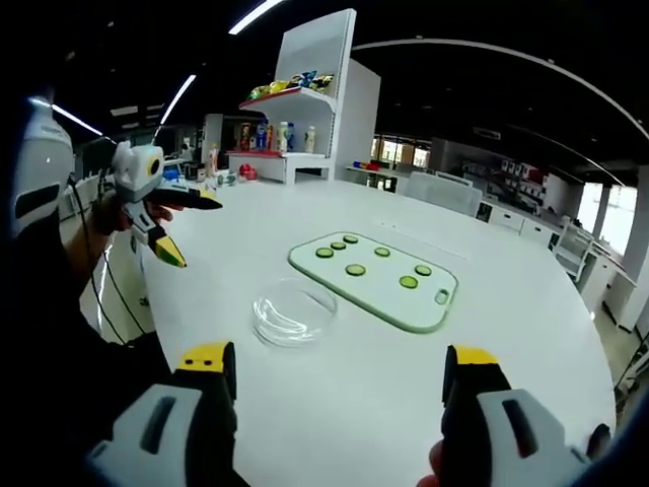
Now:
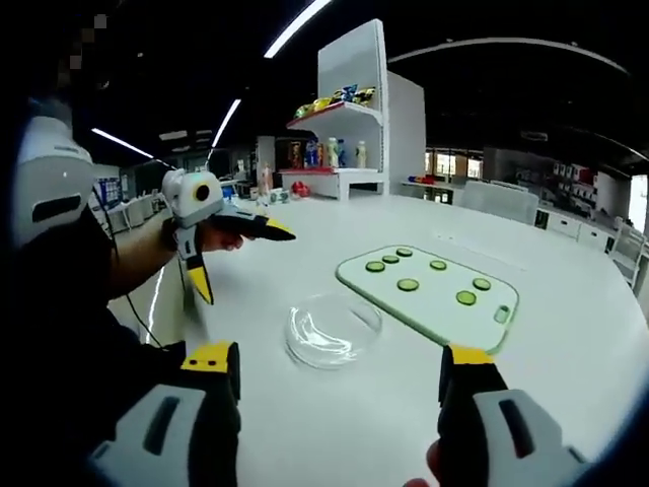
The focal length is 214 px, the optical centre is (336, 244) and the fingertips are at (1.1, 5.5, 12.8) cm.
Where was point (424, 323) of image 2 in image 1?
[373, 304]
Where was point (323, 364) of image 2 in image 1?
[288, 343]
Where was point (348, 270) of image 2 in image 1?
[299, 255]
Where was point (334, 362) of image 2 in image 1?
[296, 341]
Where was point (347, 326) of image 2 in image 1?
[305, 308]
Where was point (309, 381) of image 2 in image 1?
[278, 360]
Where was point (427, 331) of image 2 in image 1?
[378, 312]
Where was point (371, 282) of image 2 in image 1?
[321, 267]
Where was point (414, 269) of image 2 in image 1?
[360, 255]
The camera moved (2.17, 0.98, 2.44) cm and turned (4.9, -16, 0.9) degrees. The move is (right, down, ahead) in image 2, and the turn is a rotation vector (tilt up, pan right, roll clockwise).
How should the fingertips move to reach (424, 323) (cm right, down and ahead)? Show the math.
Same point in image 1: (373, 304)
Lens distortion: too large to triangulate
Depth ≈ 22.8 cm
Right of the camera ≈ 10.5 cm
Down from the camera ≈ 9.4 cm
From the fingertips = (right, down, depth) - fingertips = (10.5, 9.4, 22.8) - (1.1, 5.5, 12.8) = (9.4, 3.9, 10.0) cm
Is that point where the fingertips would close? no
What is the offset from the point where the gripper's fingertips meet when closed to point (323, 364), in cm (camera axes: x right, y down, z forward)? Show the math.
Same point in image 1: (288, 343)
Lens distortion: too large to triangulate
Depth ≈ 18.5 cm
Right of the camera ≈ -1.2 cm
Down from the camera ≈ 11.7 cm
From the fingertips = (right, down, depth) - fingertips = (-1.2, 11.7, 18.5) - (1.1, 5.5, 12.8) = (-2.3, 6.2, 5.7) cm
Is that point where the fingertips would close? no
